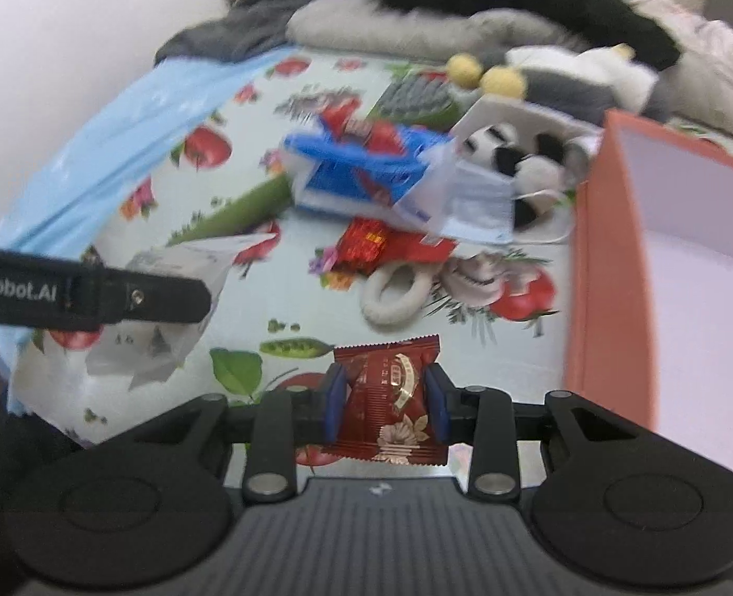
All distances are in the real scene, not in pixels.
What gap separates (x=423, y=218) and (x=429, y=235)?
1.7cm

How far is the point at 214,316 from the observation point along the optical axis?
0.312 metres

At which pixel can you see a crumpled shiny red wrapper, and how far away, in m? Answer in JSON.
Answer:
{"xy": [371, 241], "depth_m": 0.323}

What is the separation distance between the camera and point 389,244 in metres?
0.324

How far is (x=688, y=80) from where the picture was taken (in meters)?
0.408

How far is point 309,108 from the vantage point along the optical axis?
494mm

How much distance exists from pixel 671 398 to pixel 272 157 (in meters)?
0.478

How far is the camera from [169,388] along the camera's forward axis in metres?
0.276

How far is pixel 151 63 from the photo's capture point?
1163 mm

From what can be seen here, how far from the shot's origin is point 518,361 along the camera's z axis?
10.55 inches

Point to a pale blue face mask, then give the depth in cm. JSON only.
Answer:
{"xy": [481, 207], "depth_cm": 34.0}

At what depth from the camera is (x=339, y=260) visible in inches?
12.98

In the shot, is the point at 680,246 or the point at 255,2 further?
the point at 255,2

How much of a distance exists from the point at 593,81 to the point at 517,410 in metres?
0.427

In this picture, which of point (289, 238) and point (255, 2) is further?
point (255, 2)

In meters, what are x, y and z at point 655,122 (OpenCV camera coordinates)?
(0.375, -0.224, 0.361)

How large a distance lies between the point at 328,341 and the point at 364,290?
0.168 feet

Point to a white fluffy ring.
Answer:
(395, 296)

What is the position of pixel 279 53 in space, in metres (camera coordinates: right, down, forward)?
(-0.176, -0.473, 0.633)

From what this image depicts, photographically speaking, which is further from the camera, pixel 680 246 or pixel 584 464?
pixel 680 246
